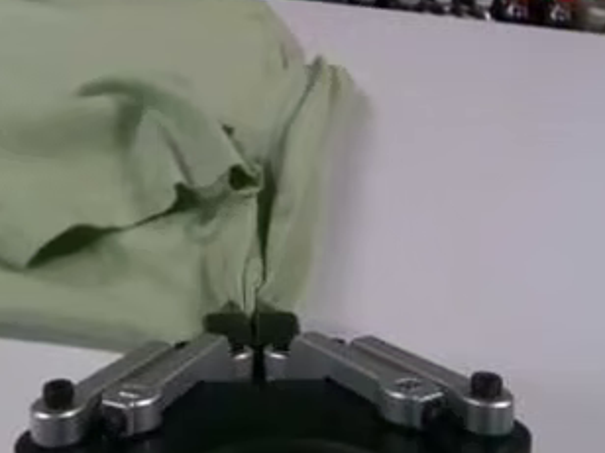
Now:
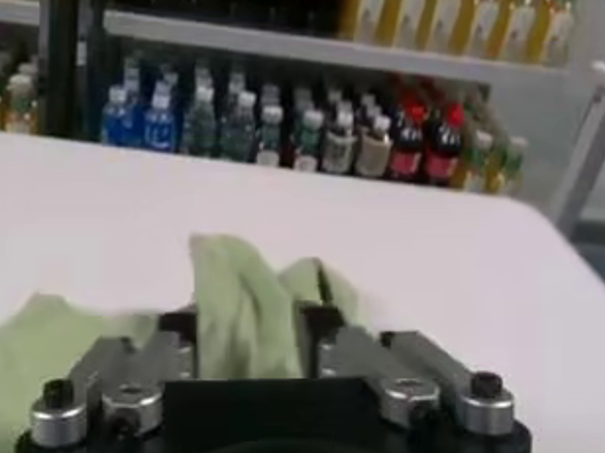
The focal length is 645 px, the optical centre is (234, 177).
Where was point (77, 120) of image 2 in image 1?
hidden
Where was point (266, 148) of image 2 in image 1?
hidden
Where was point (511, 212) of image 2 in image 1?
out of view
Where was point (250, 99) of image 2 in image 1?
out of view
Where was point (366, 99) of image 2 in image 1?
out of view
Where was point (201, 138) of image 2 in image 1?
hidden
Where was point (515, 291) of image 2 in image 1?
out of view
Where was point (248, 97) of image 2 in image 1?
out of view
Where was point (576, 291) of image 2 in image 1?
out of view
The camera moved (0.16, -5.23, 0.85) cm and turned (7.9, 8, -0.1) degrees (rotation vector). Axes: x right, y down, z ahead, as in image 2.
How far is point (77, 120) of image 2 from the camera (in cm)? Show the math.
In image 1: hidden, so can't triangulate
Depth by eye ≈ 116.8 cm
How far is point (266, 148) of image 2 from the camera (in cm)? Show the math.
In image 1: hidden, so can't triangulate
Depth by eye ≈ 126.8 cm
